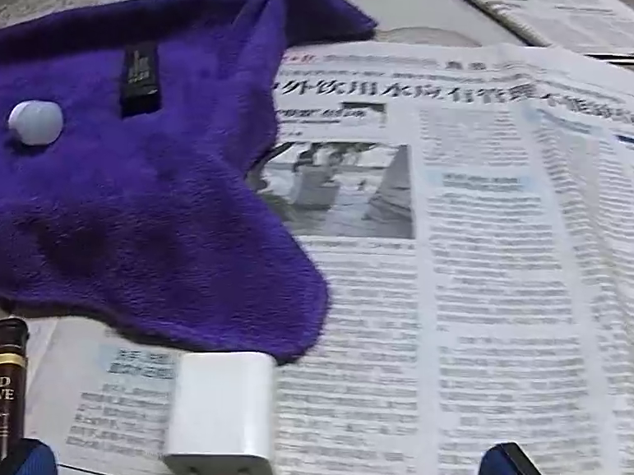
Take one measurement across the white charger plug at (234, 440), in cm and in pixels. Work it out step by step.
True size ≈ 2.6 cm
Edge pixels: (166, 439), (272, 441)
Size in pixels = √((272 - 166)² + (441 - 439)²) = 106 px
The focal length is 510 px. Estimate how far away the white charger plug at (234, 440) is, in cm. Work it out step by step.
Distance = focal length · true size / size in pixels = 510 · 2.6 / 106 = 12.5 cm
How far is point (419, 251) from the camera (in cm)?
17.6
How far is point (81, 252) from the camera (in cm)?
15.9
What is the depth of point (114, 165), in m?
0.22
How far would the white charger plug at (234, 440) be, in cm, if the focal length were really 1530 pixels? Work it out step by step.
Distance = focal length · true size / size in pixels = 1530 · 2.6 / 106 = 37.5 cm
